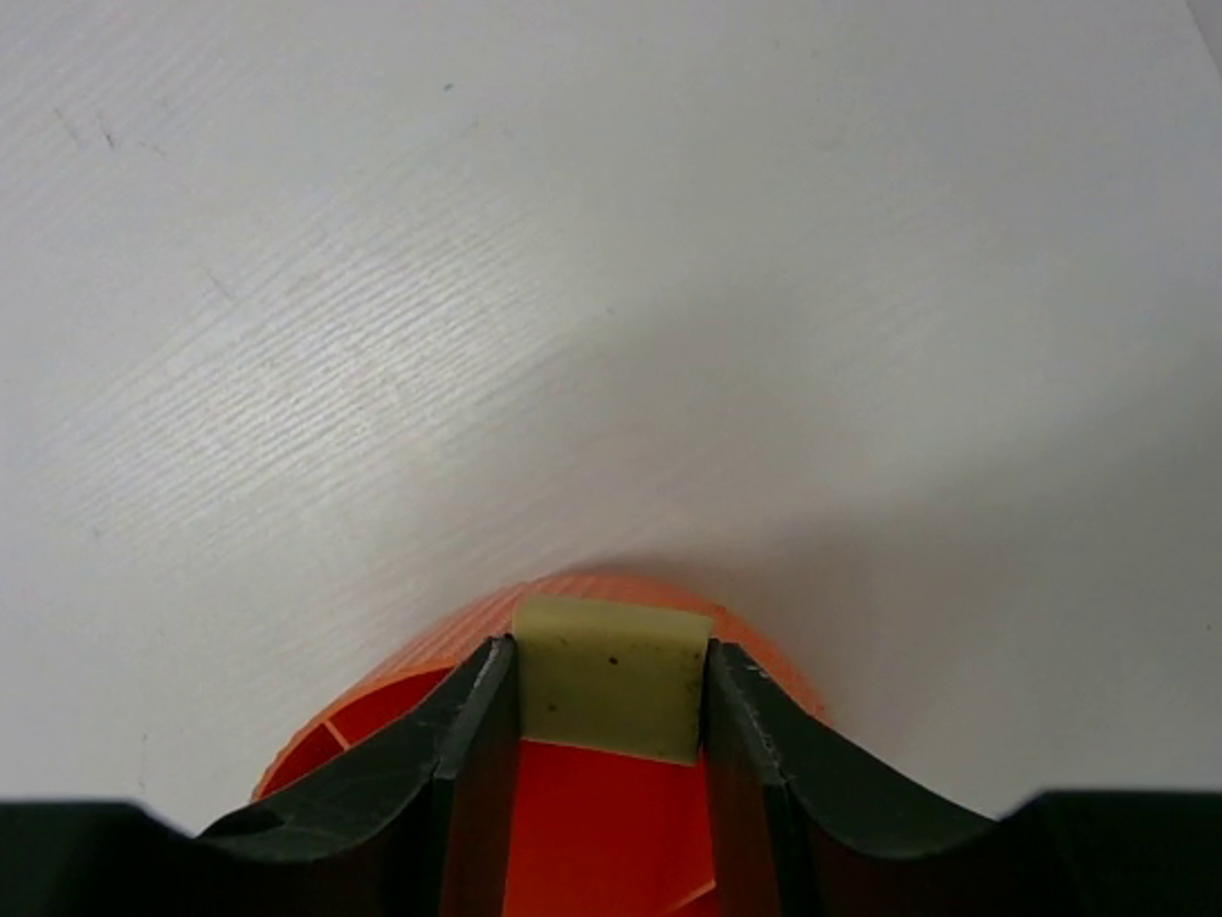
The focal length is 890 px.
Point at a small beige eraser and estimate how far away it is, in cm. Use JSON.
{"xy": [609, 673], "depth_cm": 13.8}
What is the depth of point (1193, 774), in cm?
24.8
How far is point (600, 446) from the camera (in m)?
0.258
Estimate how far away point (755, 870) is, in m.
0.090
